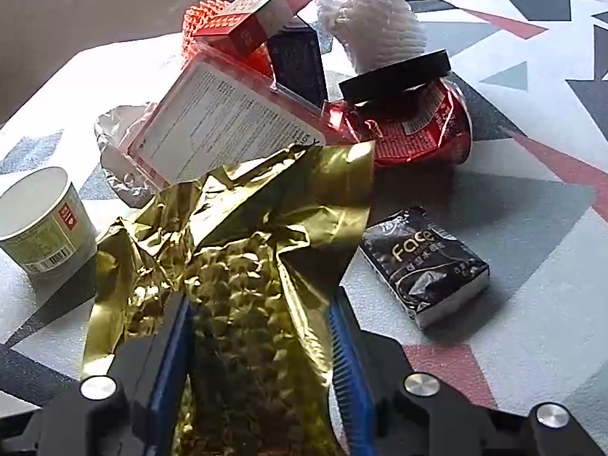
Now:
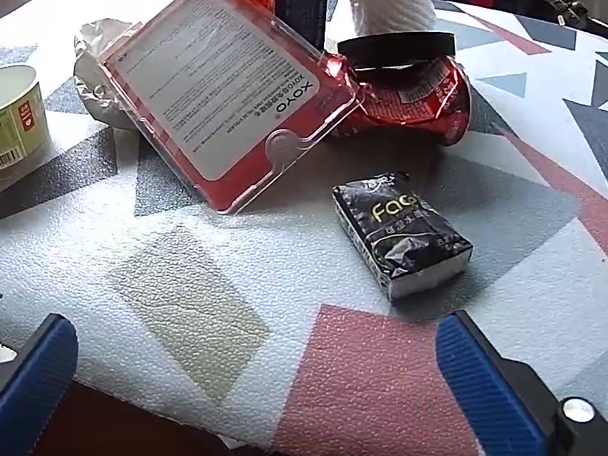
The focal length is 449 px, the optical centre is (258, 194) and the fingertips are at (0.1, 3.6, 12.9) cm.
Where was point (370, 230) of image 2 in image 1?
[392, 270]
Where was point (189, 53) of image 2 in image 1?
[202, 130]
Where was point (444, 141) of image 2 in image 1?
[454, 162]
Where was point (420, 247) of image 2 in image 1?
[439, 279]
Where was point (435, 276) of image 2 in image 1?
[456, 301]
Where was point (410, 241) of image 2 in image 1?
[429, 275]
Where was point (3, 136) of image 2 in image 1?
[50, 239]
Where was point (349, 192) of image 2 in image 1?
[369, 237]
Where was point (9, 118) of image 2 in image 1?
[52, 223]
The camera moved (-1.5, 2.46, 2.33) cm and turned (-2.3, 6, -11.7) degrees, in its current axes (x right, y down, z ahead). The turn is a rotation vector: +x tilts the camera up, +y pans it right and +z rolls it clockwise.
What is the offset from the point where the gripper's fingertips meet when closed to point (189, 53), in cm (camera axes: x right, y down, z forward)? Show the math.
Match in image 1: (202, 130)
Lens distortion: too large to triangulate
Depth ~ 27.9 cm
Right of the camera ~ -4.5 cm
Down from the camera ~ -9.2 cm
Offset = (right, down, depth) - fingertips = (-4.5, -9.2, 27.9) - (0.1, 3.6, 12.9) = (-4.6, -12.8, 15.0) cm
If I closed now, would that point be between the fingertips? no
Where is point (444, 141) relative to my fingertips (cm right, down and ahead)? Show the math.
Match in image 1: (454, 162)
Lens distortion: large, but it mostly cancels out here
Without the rotation = (454, 162) rotated by (2.3, -6, 11.7) degrees = (405, 180)
Disparity in x = 405 - 444 = -39 px
Pixels from centre = 405 - 258 = 147 px
Depth = (focal length * move right - pixels from centre * move ahead) / disparity = (449 * (-1.5) - 147 * 2.33) / (-39) = (-673.5 - 342.51) / (-39) = -1016.01 / (-39) = 26.1 cm
Right of the camera ~ 11.7 cm
Down from the camera ~ -3.3 cm
Offset = (right, down, depth) - fingertips = (11.7, -3.3, 26.1) - (0.1, 3.6, 12.9) = (11.6, -6.9, 13.2) cm
If I closed now, would that point be between the fingertips? no
